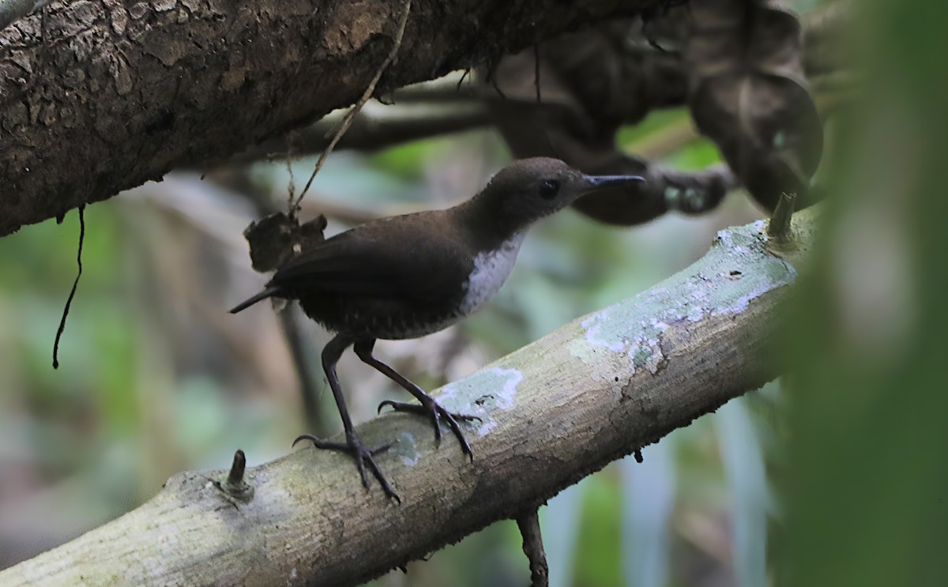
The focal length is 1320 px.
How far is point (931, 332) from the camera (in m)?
0.160
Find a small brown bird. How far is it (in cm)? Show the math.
Pixel: (421, 280)
Edge pixels: (299, 439), (563, 163)
Apparent size = sqrt((563 - 299)^2 + (439 - 163)^2) = 382 px
True size ≈ 9.4 cm
Distance = focal length * true size / apparent size = 1320 * 9.4 / 382 = 32.5 cm
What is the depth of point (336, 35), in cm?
32.3
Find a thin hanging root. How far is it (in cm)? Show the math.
Pixel: (74, 287)
Edge pixels: (53, 367), (84, 204)
Apparent size = sqrt((84 - 53)^2 + (367 - 204)^2) = 166 px
True size ≈ 4.0 cm
Distance = focal length * true size / apparent size = 1320 * 4.0 / 166 = 31.8 cm
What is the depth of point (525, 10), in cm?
35.5
